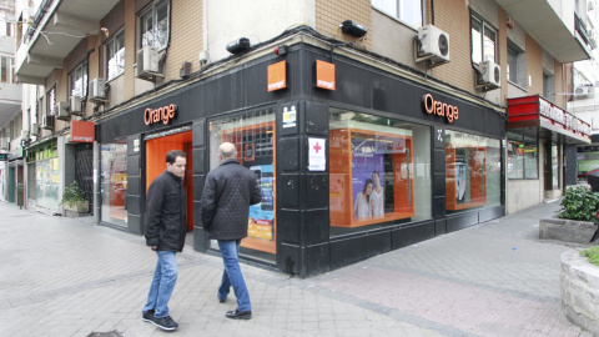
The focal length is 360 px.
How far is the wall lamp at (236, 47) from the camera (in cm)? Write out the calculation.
Edges: (226, 50), (249, 40)
Real size ~ 41.8 cm
Apparent size = sqrt((249 - 226)**2 + (50 - 40)**2) = 25 px
Distance = focal length * real size / apparent size = 360 * 41.8 / 25 = 601.9 cm
